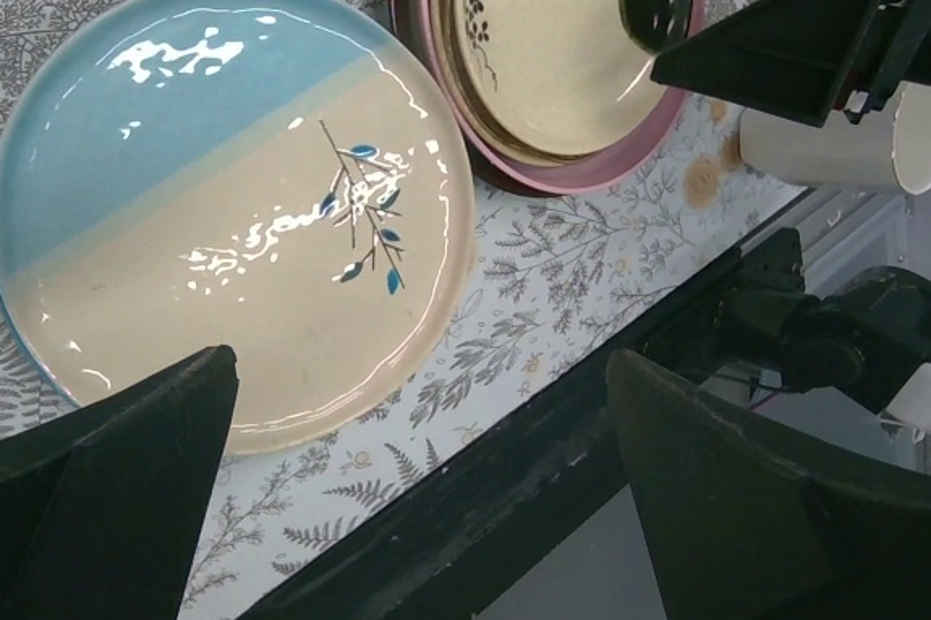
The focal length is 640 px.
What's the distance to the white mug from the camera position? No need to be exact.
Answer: ~42 centimeters.
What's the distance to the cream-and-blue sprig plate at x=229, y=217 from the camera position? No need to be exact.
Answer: ~27 centimeters.
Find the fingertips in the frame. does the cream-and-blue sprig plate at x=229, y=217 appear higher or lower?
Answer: Higher.
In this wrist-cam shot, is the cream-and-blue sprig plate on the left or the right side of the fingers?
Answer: Left.
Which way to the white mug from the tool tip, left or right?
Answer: Right.
